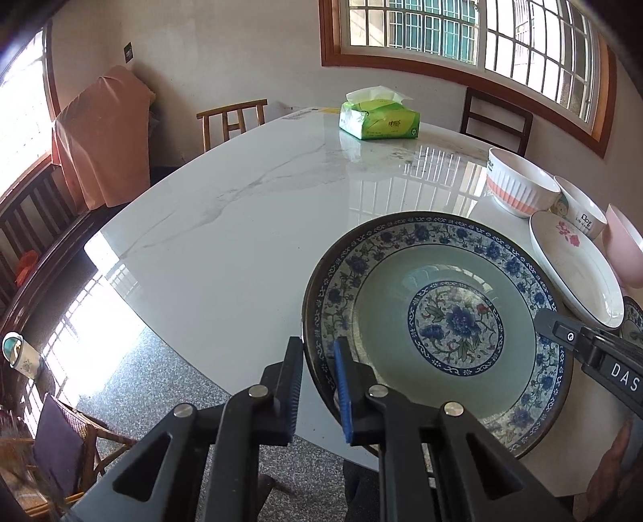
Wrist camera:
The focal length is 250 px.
[INFO] 3D distance between the spot at (490, 155) and the spot at (505, 260): 16 centimetres
[INFO] the spot at (263, 334) depth: 15 centimetres
[INFO] the spot at (492, 390) depth (from camera): 11 centimetres
[INFO] camera-to-spot at (212, 184) distance: 30 centimetres
[INFO] the spot at (505, 260) distance to camera: 16 centimetres
